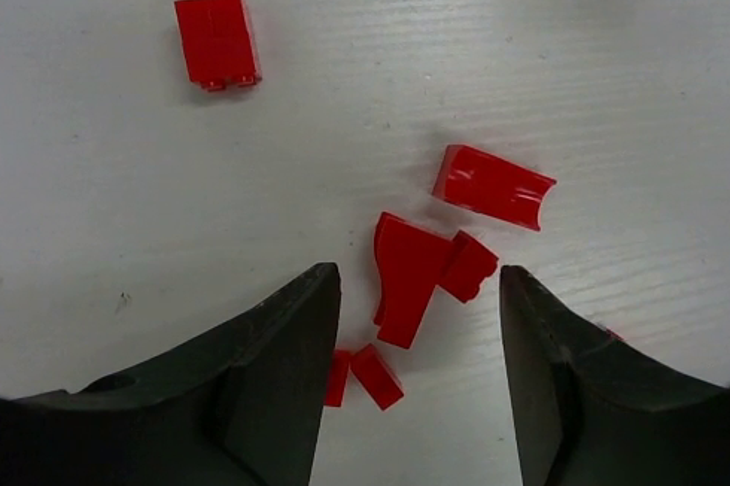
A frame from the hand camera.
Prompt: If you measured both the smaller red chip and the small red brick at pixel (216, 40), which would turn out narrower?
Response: the smaller red chip

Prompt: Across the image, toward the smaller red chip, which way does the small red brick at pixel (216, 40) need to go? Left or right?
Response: right

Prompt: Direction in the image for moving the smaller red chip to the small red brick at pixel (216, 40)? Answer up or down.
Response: up

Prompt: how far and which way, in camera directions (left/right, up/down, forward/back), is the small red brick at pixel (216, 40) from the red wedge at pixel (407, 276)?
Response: left by 4.5cm, then up by 5.8cm, then back by 1.8cm

